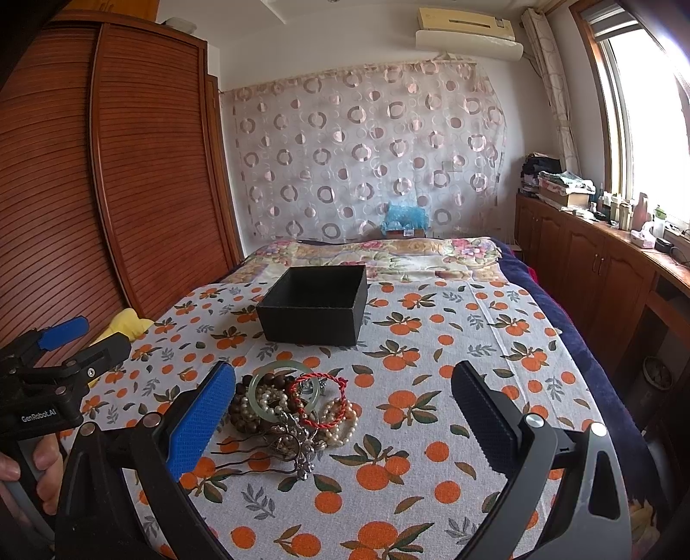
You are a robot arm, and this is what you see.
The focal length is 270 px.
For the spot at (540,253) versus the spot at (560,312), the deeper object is the spot at (540,253).
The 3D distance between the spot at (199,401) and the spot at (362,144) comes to 215 centimeters.
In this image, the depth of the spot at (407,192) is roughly 201 centimeters.
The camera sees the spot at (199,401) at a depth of 8 centimeters.
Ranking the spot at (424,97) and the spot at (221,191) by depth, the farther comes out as the spot at (424,97).
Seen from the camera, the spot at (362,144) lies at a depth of 186 centimeters.
